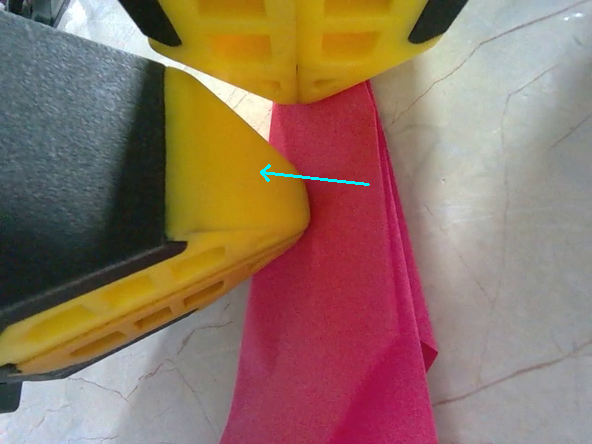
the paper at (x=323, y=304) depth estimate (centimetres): 7.9
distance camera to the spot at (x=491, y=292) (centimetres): 6.2
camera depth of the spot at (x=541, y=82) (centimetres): 6.1
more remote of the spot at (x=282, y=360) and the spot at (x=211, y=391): spot at (x=211, y=391)
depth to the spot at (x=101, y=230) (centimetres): 4.9
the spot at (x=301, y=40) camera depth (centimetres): 6.2
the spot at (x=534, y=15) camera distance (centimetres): 6.2
